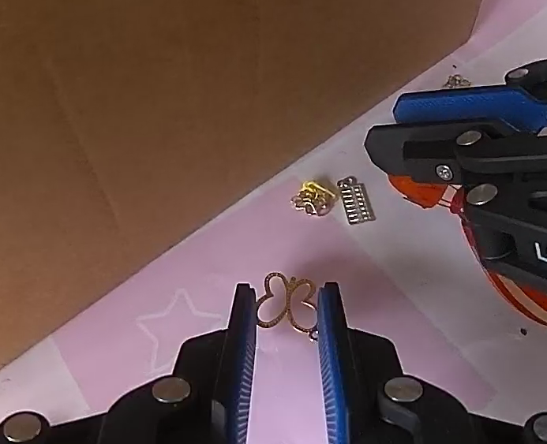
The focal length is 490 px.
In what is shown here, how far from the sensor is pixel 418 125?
0.454ft

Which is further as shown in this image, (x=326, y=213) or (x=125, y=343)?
(x=326, y=213)

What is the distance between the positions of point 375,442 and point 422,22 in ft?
0.465

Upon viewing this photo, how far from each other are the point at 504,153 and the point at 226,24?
0.221 ft

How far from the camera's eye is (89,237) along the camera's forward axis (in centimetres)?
11.7

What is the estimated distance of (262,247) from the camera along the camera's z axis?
153 millimetres

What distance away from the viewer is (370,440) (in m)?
0.074

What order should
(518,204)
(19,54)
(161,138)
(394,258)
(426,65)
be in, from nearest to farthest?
(19,54) → (518,204) → (161,138) → (394,258) → (426,65)

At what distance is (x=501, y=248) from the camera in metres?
0.093

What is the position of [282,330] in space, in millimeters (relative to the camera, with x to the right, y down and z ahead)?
(2, 32, 139)

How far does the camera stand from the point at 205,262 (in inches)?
5.90

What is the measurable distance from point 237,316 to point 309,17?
0.074m

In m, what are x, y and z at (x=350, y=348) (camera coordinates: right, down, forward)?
(0.015, 0.026, 0.095)

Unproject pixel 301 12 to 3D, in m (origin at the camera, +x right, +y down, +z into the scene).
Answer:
(0.007, -0.050, 0.109)

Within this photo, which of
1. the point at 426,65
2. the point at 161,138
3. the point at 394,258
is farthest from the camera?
the point at 426,65

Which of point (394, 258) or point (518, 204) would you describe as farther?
point (394, 258)

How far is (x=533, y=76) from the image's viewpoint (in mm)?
129

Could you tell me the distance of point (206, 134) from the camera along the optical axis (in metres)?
0.121

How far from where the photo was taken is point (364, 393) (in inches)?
3.27

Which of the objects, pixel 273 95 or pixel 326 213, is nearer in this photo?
pixel 273 95

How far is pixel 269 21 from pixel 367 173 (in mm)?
77

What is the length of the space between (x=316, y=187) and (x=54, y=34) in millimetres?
106

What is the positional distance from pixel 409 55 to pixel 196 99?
0.325ft
